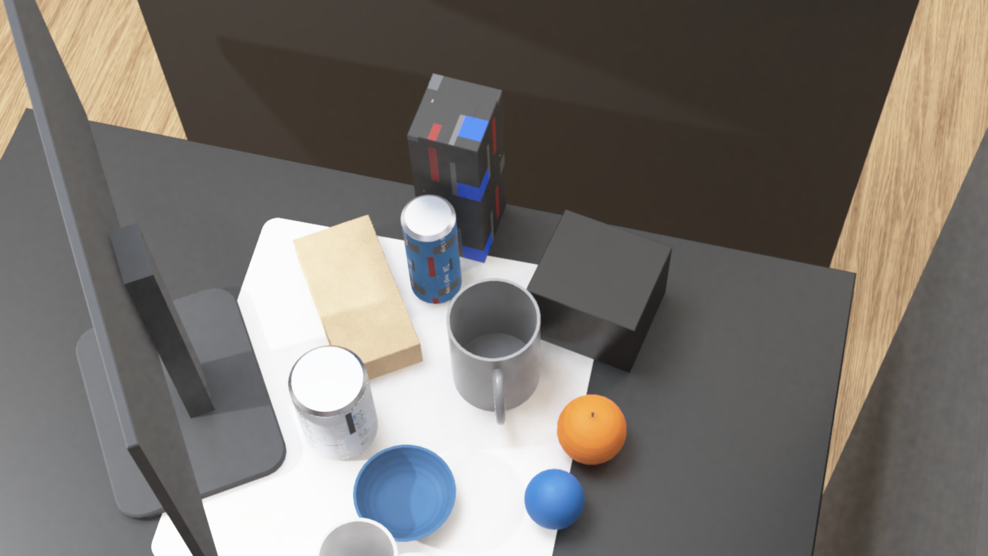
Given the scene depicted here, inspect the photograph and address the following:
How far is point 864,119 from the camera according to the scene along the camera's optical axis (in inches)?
69.84

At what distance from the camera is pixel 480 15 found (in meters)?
1.786

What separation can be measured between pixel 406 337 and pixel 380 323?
0.031 m

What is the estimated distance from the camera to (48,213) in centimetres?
160.4

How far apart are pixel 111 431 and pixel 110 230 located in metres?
0.255

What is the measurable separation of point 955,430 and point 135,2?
1.940 meters

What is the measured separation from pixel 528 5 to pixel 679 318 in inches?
17.82

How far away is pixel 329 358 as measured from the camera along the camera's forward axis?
4.538ft

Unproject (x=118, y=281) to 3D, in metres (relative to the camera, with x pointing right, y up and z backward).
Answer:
(-0.304, -0.003, -1.202)

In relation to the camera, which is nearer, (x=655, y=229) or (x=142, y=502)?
(x=142, y=502)

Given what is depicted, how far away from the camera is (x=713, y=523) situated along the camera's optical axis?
141.0cm

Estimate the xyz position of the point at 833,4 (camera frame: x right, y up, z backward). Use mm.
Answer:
(370, 298, -1617)

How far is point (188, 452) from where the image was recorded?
4.752ft

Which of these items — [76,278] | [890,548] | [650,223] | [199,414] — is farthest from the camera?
[650,223]

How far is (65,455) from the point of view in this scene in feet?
4.799

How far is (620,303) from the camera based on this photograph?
4.671ft

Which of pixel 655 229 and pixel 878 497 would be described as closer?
pixel 878 497

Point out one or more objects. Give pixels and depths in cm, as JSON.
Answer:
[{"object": "box", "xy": [599, 289], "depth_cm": 143.2}, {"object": "can", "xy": [432, 248], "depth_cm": 143.2}]
